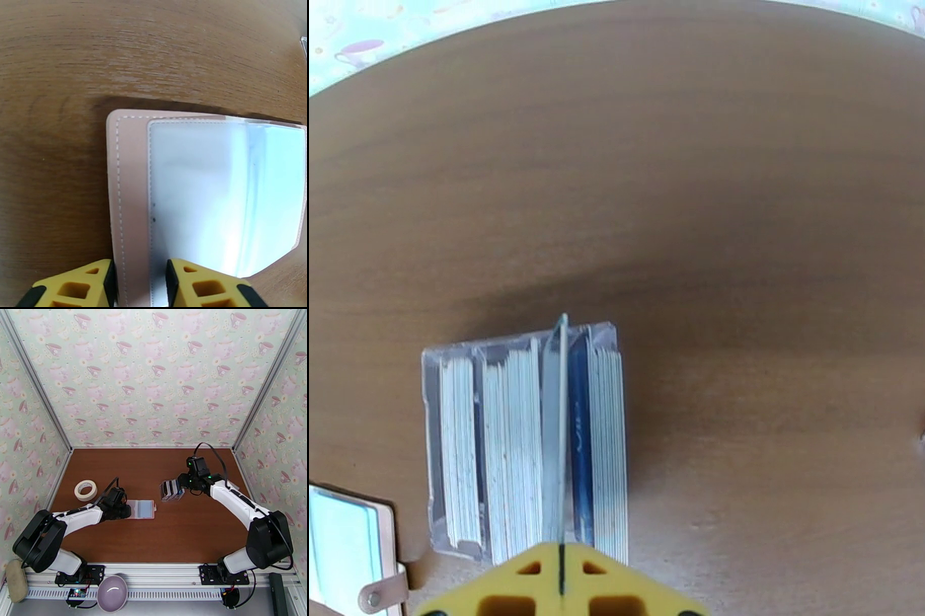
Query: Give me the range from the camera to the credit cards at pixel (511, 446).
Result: 16.4 centimetres
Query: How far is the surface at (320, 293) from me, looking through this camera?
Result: 26.9 centimetres
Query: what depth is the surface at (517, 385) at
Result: 17.0 centimetres
